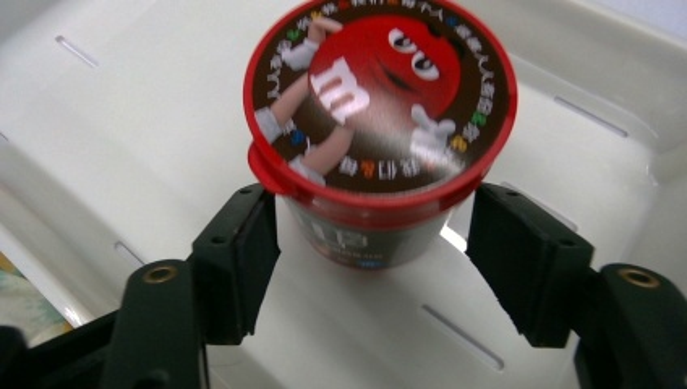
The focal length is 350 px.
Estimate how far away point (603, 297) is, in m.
0.064
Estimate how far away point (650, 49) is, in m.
0.136
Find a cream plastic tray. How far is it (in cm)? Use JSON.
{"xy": [125, 138], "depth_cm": 16.5}
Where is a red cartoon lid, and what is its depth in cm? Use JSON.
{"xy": [379, 93], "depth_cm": 8.8}
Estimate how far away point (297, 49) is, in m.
0.087
